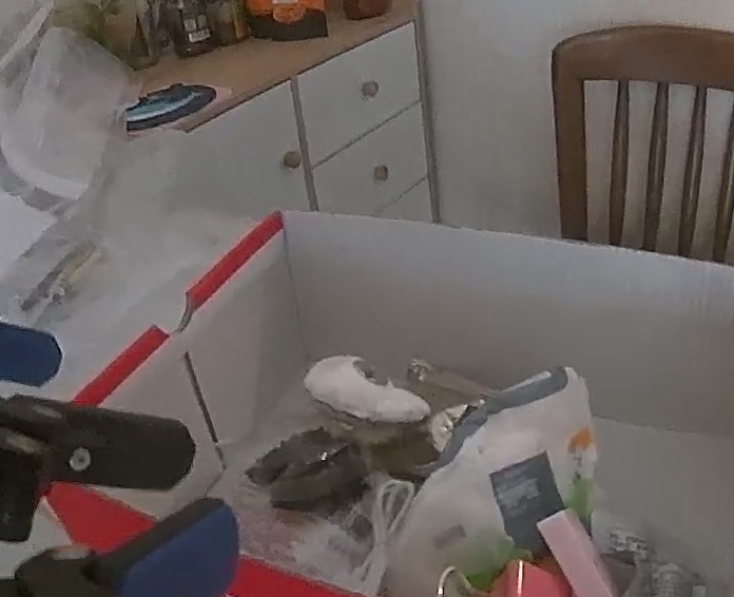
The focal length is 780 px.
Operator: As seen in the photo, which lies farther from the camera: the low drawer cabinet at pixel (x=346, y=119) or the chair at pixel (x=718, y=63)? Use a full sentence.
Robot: Between the low drawer cabinet at pixel (x=346, y=119) and the chair at pixel (x=718, y=63), the more distant from the lens is the low drawer cabinet.
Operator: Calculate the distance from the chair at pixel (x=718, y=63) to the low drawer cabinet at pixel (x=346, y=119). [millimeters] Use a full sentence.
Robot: The direct distance between the chair at pixel (x=718, y=63) and the low drawer cabinet at pixel (x=346, y=119) works out to 521 millimeters.
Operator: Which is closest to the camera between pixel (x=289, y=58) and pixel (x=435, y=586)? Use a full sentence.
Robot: Weighing pixel (x=289, y=58) against pixel (x=435, y=586) for camera distance, the nearer is pixel (x=435, y=586).
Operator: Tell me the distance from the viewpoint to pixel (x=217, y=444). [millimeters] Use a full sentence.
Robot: Pixel (x=217, y=444) appears at a camera distance of 424 millimeters.
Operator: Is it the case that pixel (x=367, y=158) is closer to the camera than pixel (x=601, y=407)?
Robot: No.
